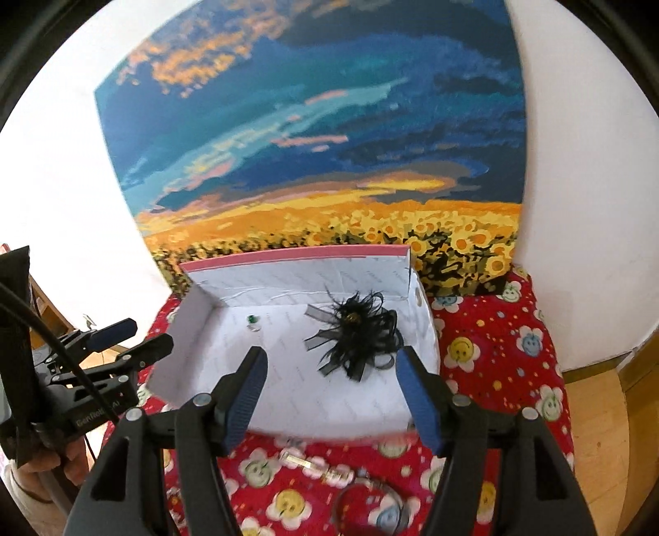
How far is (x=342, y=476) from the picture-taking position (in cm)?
16.0

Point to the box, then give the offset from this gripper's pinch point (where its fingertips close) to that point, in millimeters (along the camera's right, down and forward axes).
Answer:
[288, 254], offset (-44, -68, 119)

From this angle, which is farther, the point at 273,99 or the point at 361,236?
the point at 361,236

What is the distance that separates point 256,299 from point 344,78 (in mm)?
270

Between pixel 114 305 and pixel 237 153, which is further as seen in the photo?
pixel 114 305

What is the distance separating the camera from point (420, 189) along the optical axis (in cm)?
20.4

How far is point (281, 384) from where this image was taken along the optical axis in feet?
0.778

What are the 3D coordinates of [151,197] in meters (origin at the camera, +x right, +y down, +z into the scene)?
(-0.234, -0.115, 0.253)

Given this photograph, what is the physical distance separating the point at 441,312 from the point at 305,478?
217mm

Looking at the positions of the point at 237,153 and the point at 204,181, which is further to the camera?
the point at 204,181

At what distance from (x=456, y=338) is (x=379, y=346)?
0.082 m

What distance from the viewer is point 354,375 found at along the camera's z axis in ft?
0.734

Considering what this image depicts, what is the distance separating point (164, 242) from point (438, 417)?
0.371m

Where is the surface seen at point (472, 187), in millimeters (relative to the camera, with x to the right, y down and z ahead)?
(128, -89, 190)

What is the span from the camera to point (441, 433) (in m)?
0.063

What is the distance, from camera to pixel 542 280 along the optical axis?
281 millimetres

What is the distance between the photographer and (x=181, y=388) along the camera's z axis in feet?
0.820

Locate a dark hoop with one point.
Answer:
(366, 503)

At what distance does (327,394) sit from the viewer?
0.221 m
